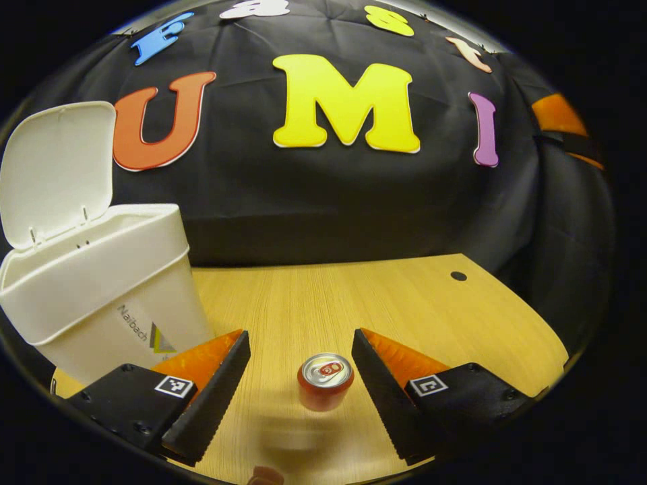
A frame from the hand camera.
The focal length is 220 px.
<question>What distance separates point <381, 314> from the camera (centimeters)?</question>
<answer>40.8 cm</answer>
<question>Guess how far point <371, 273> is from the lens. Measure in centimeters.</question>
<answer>57.7 cm</answer>
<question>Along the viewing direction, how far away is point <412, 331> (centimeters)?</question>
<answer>35.6 cm</answer>
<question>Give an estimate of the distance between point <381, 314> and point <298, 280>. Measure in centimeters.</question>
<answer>22.5 cm</answer>
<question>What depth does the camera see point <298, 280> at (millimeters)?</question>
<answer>524 mm</answer>
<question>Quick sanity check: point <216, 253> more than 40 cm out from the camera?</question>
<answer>Yes</answer>
